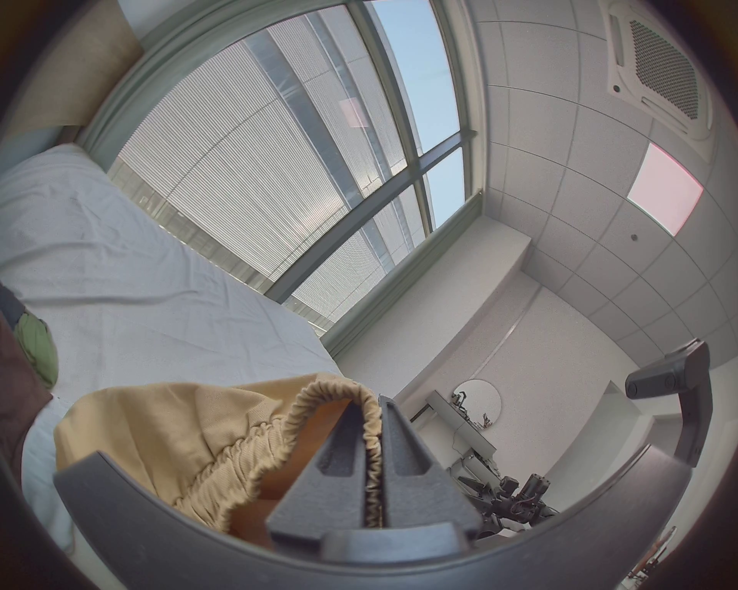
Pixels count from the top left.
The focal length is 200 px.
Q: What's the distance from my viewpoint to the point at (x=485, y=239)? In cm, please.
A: 237
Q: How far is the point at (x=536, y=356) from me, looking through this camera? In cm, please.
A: 213
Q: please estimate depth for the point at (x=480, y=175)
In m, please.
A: 2.07
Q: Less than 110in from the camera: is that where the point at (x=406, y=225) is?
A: yep
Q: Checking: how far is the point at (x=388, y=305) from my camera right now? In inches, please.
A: 90
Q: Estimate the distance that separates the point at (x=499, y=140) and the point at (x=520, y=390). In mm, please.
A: 2946
